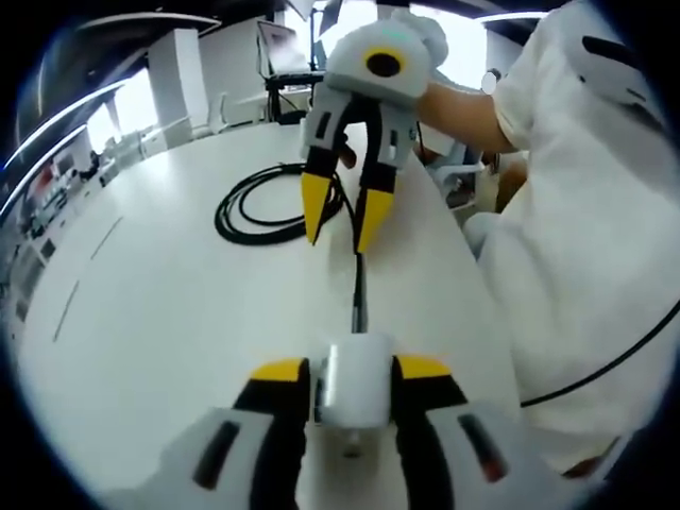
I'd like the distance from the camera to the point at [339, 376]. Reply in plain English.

Approximately 3.7 in.

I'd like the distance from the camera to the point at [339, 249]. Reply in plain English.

Approximately 7.7 in.

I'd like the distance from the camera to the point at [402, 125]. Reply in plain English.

Approximately 6.2 in.

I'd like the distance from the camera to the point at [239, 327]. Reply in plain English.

Approximately 5.6 in.

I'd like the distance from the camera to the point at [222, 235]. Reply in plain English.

Approximately 8.3 in.

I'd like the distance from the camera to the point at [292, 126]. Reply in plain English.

Approximately 20.1 in.

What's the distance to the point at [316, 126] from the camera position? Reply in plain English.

5.8 in or so.

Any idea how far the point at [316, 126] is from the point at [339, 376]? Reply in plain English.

roughly 6.4 in

